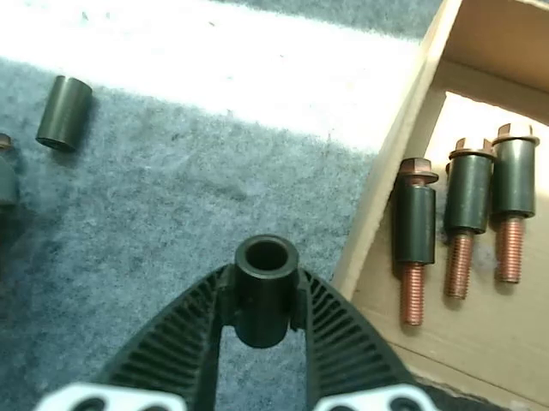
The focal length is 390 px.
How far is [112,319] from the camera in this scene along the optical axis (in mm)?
182

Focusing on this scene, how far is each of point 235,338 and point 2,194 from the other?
12.7cm

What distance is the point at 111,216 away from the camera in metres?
0.192

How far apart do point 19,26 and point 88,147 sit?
0.088 m

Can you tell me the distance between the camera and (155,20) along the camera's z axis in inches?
8.48

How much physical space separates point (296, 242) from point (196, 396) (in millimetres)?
117

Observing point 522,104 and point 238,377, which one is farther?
point 522,104

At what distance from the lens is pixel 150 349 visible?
0.285 feet

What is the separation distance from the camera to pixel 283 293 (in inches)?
4.59

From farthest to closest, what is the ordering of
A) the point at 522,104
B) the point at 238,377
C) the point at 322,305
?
the point at 522,104 > the point at 238,377 > the point at 322,305

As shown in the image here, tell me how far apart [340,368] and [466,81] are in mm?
177

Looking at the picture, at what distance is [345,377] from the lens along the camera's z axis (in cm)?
8.2

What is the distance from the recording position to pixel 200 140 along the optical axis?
200 mm

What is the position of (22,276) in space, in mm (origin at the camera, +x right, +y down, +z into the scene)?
(-126, 34, 187)

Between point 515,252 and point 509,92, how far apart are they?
0.283 feet

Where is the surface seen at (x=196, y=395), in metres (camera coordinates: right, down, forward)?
(-0.017, 0.037, 0.076)

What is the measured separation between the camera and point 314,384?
8.1cm

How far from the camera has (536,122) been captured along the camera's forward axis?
7.83 inches

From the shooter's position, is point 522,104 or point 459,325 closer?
point 459,325

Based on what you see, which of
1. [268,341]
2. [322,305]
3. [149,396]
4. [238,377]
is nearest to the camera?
[149,396]

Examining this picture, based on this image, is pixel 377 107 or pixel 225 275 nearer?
pixel 225 275

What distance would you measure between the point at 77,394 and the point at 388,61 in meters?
0.202

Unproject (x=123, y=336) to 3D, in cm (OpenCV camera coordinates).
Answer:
(-7.5, 6.1, 18.1)
